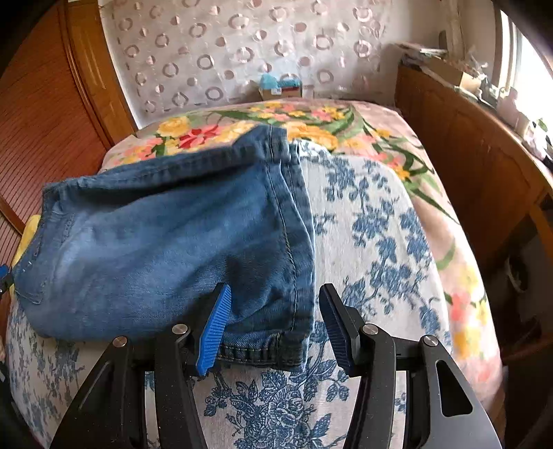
| lens-to-bright floral blanket seen at (311, 117) distance | 83.3 centimeters |
| the surface at (246, 225) → the surface at (191, 278) length | 5.8 centimeters |
| farther object (the surface at (230, 153) | the surface at (410, 335)) | the surface at (230, 153) |
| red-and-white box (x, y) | not in this picture |
